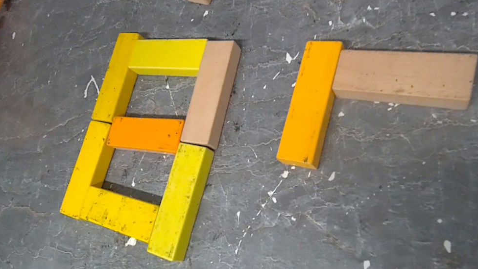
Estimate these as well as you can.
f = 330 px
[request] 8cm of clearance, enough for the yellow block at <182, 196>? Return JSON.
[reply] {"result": true}
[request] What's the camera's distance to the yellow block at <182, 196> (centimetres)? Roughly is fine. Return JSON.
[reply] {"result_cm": 27}
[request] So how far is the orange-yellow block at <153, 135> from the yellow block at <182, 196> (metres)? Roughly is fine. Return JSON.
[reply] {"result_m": 0.07}
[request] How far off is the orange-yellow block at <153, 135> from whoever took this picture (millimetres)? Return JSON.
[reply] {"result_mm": 299}
